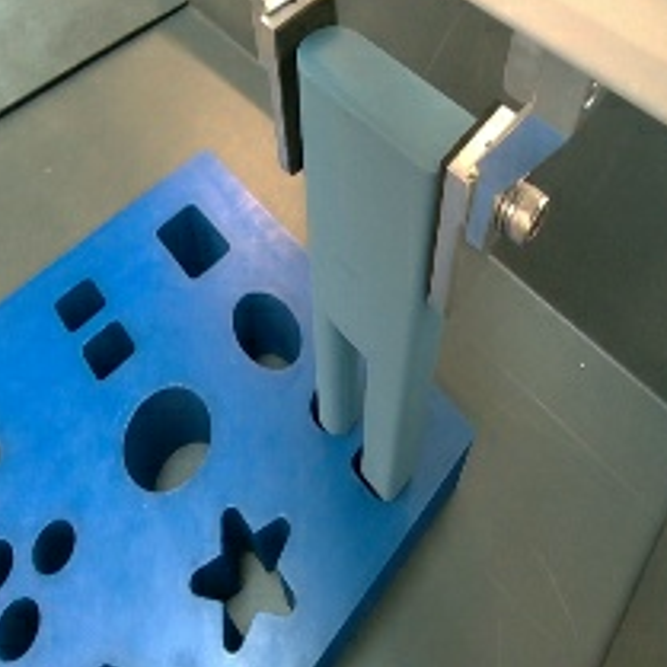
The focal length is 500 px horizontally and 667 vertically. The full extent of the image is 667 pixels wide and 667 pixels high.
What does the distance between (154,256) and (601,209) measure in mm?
275

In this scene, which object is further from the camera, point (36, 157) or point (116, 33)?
point (116, 33)

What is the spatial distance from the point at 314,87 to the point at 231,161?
1.022 feet

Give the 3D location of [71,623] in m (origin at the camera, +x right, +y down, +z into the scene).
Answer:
(-0.112, 0.093, 0.217)

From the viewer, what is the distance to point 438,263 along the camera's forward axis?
0.401 ft

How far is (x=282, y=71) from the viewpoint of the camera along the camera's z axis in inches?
5.15

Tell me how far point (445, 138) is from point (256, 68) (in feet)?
1.35

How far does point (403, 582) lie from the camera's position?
27.1cm

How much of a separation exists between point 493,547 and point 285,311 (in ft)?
0.51

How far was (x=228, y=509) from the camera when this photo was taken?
238 mm

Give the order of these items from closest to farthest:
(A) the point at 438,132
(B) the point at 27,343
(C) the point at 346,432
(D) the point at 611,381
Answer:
1. (A) the point at 438,132
2. (C) the point at 346,432
3. (B) the point at 27,343
4. (D) the point at 611,381

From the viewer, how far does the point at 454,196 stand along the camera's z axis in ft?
0.35

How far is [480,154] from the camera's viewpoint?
10.5 centimetres

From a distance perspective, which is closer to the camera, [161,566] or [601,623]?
[161,566]

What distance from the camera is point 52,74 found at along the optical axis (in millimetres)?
467

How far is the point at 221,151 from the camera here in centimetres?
42.5

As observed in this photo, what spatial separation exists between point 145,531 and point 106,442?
0.142ft

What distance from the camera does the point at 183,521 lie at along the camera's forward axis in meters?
0.24

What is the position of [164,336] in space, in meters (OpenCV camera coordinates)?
(-0.094, 0.001, 0.281)

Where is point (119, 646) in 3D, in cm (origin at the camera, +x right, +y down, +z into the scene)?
(-9.0, 9.8, 21.3)

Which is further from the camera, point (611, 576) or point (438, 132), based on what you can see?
point (611, 576)

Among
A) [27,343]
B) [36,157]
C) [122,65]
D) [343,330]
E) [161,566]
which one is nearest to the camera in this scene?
[343,330]

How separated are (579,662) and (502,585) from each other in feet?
0.14
